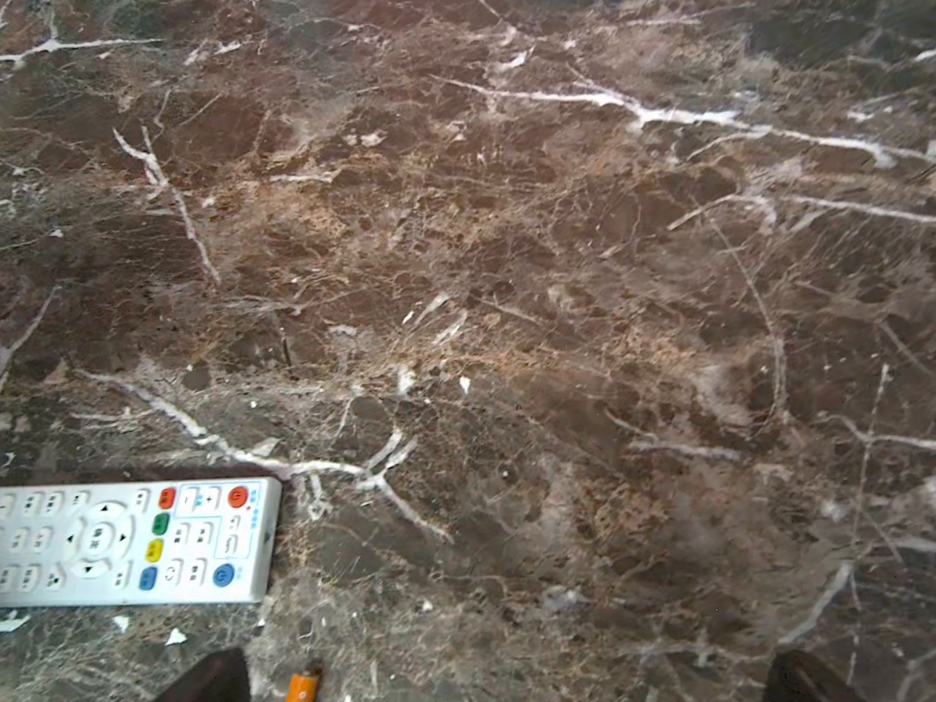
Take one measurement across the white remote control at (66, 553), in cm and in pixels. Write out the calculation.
True size ≈ 5.1 cm
Opposite edges: (65, 485), (68, 604)
Size in pixels = sqrt((68 - 65)^2 + (604 - 485)^2) = 119 px
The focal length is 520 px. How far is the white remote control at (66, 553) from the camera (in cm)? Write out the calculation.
Distance from the camera = focal length * true size / size in pixels = 520 * 5.1 / 119 = 22.3 cm
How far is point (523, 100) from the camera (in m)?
0.333
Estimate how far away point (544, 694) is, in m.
0.203
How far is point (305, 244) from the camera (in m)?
0.306
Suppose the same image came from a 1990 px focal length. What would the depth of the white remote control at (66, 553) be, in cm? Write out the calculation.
Distance from the camera = focal length * true size / size in pixels = 1990 * 5.1 / 119 = 85.3 cm
